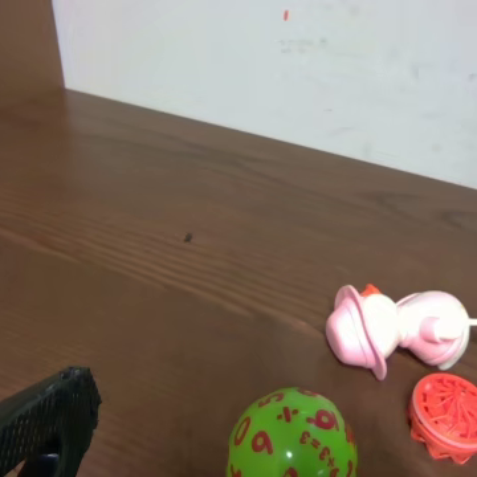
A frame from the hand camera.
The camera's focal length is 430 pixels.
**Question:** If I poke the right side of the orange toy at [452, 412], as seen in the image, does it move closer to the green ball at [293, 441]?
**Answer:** yes

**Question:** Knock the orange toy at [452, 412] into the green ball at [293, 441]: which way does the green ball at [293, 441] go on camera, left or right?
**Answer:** left

